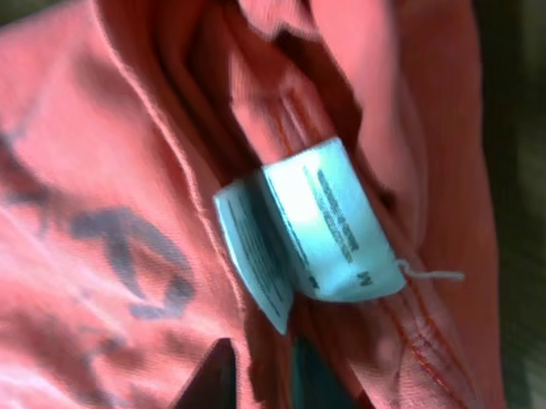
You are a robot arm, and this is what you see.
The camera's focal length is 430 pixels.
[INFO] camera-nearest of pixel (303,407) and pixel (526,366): Pixel (303,407)
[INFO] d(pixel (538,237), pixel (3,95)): 16.3 centimeters
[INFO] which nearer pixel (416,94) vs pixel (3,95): Pixel (416,94)
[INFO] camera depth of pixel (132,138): 10.9 centimeters
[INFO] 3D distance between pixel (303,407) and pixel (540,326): 10.2 centimeters
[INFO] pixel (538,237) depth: 12.2 centimeters
